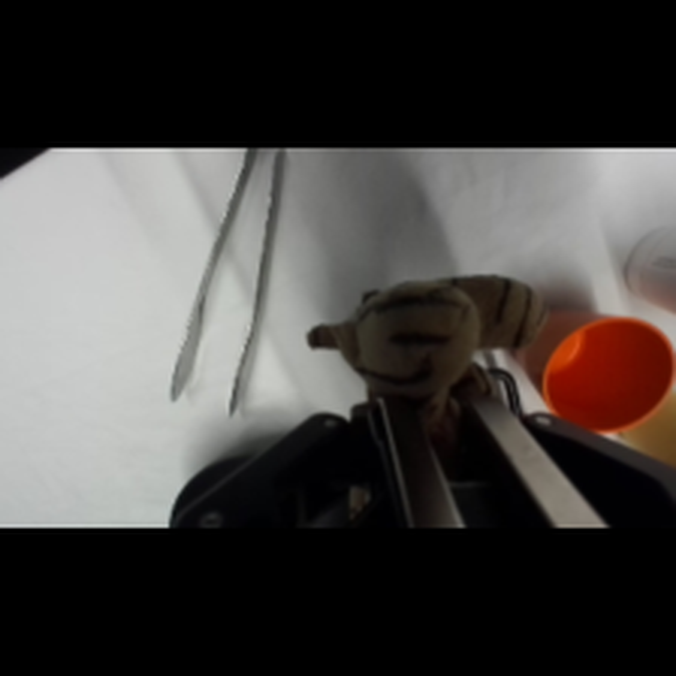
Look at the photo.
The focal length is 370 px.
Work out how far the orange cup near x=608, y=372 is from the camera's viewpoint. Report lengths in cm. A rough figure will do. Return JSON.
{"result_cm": 27}
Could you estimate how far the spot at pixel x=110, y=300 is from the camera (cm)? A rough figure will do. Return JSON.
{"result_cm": 31}
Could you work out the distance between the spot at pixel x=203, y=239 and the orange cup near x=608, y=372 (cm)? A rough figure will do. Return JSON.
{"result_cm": 33}
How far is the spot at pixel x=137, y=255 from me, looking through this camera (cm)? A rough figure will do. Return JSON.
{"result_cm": 30}
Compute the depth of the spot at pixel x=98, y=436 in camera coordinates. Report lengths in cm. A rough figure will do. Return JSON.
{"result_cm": 35}
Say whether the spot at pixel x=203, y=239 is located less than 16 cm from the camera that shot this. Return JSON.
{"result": false}
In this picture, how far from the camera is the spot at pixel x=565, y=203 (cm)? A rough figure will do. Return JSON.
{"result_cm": 27}
